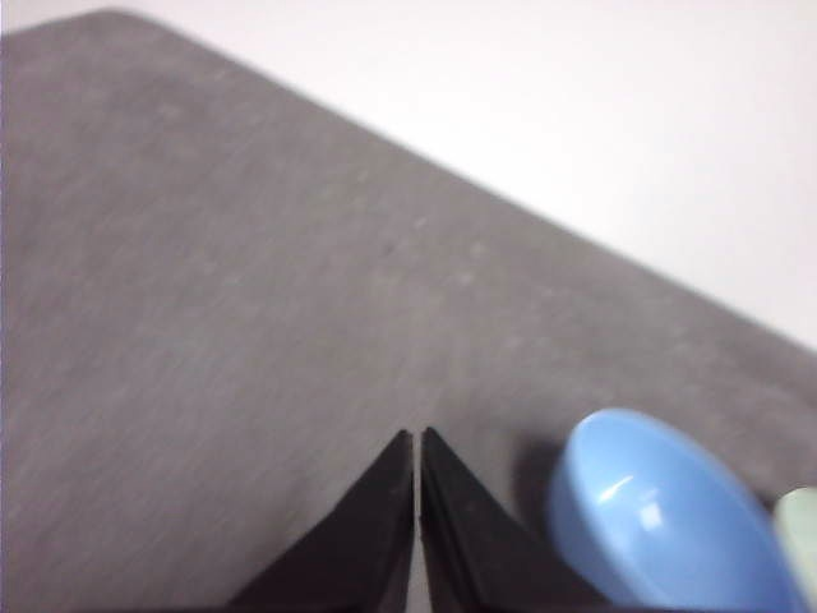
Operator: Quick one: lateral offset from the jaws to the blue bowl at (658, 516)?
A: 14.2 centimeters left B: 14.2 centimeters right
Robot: B
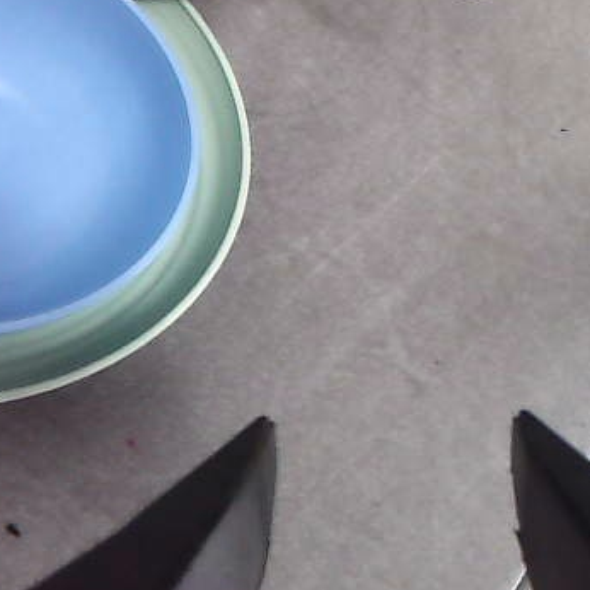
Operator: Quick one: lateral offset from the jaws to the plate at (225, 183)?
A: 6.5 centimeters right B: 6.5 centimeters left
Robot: B
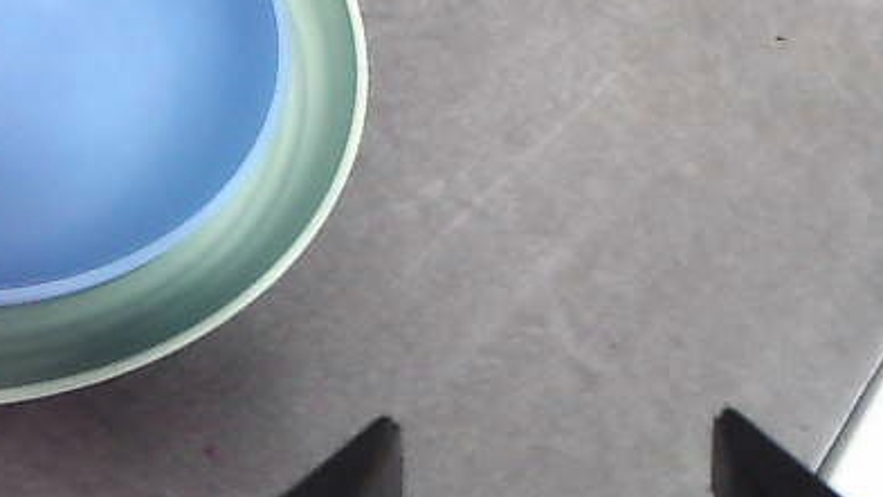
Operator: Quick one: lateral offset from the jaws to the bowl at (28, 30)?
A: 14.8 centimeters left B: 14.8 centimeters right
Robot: A
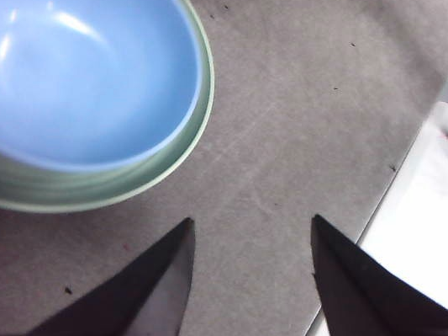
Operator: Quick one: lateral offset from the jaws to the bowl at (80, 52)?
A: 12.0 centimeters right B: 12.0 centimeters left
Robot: B
